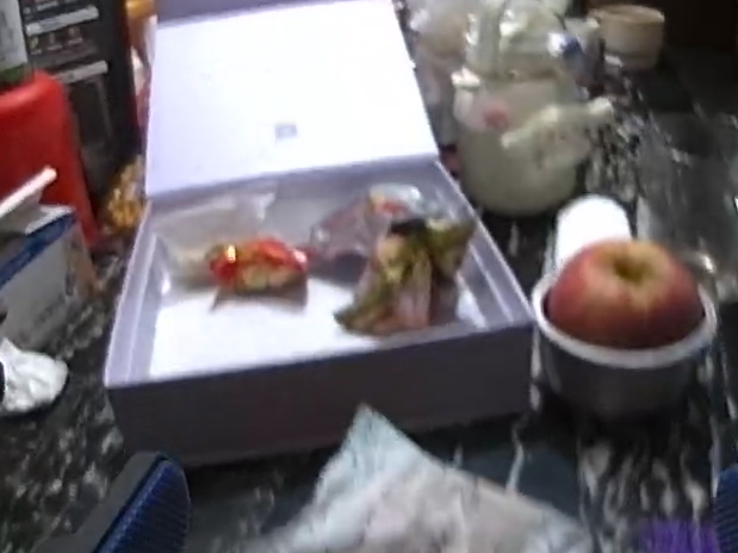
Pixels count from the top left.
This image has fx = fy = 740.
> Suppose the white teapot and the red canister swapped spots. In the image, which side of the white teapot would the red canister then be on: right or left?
right
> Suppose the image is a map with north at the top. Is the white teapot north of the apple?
yes
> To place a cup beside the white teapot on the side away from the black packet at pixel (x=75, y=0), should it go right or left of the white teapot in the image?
right
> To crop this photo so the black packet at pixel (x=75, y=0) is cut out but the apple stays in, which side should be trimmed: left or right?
left
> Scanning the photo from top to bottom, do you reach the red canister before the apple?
yes
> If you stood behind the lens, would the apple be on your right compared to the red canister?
yes
